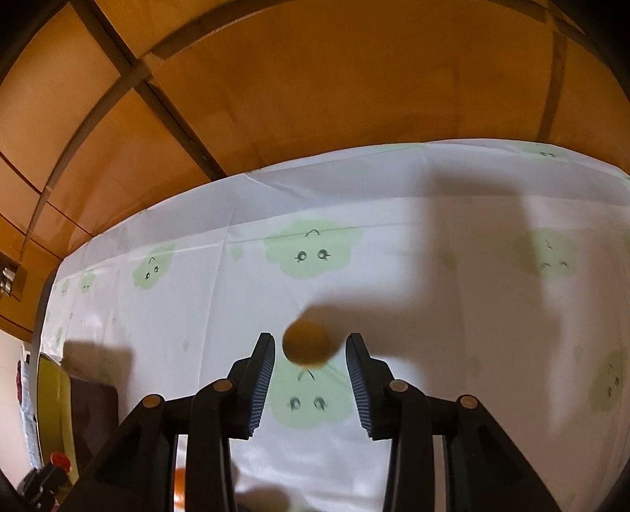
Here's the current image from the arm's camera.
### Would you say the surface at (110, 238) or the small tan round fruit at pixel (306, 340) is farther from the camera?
The surface at (110, 238)

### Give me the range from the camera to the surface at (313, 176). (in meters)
About 0.194 m

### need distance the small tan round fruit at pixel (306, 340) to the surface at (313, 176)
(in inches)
About 5.3 in

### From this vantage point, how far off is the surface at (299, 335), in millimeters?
About 133 mm

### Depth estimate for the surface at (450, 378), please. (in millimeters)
About 107 mm

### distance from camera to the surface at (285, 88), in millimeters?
About 159 mm

